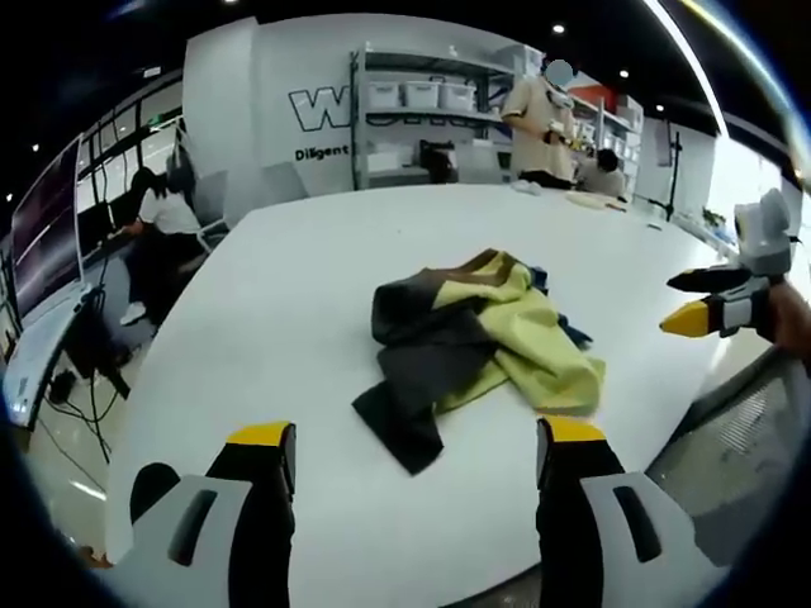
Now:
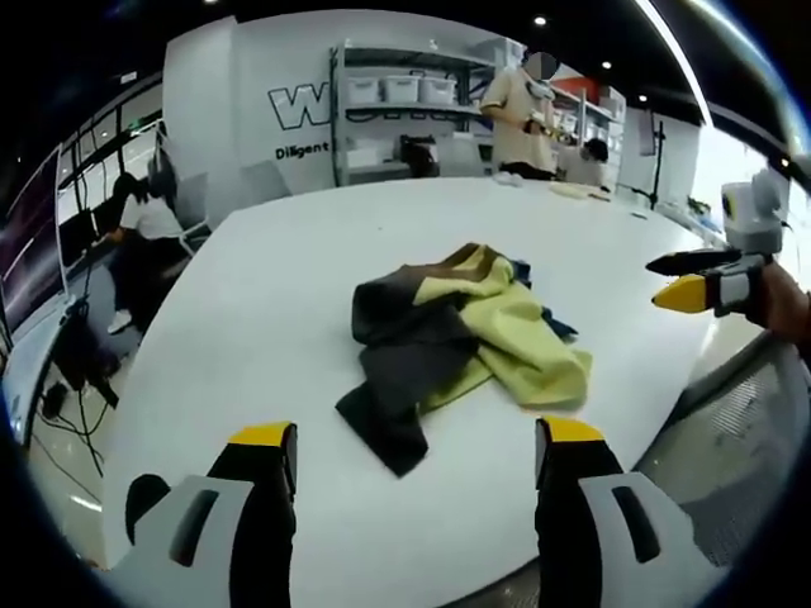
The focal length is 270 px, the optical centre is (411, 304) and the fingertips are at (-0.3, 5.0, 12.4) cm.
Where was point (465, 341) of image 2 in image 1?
[483, 344]
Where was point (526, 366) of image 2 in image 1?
[542, 371]
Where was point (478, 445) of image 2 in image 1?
[492, 446]
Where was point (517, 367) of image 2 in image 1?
[533, 372]
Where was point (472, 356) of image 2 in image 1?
[488, 359]
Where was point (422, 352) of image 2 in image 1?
[442, 354]
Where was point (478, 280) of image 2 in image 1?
[497, 285]
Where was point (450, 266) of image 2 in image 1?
[470, 271]
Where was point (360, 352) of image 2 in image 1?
[378, 352]
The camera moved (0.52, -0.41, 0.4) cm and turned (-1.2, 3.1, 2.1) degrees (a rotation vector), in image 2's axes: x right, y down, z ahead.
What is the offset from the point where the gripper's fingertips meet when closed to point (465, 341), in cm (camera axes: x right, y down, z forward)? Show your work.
Same point in image 1: (483, 344)
Lens distortion: small
Without the rotation = (483, 344) rotated by (1.2, -3.1, -2.1) degrees = (469, 335)
Shift in y = 335 − 341 = -6 px, too small to triangulate
Depth by eye ≈ 24.6 cm
Right of the camera = (x − centre x) × depth / focal length = (465 − 411) × 24.6 / 270 = 4.9 cm
Down from the camera = (y − centre y) × depth / focal length = (341 − 304) × 24.6 / 270 = 3.4 cm
From the fingertips = (right, down, depth) − fingertips = (4.9, 3.4, 24.6) − (-0.3, 5.0, 12.4) = (5.2, -1.6, 12.2) cm
Between the fingers? no
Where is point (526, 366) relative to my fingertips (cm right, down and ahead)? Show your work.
Same point in image 1: (542, 371)
Lens distortion: too large to triangulate
Depth by eye ≈ 22.5 cm
Right of the camera ≈ 10.5 cm
Down from the camera ≈ 5.7 cm
From the fingertips = (right, down, depth) − fingertips = (10.5, 5.7, 22.5) − (-0.3, 5.0, 12.4) = (10.8, 0.7, 10.1) cm
Between the fingers? no
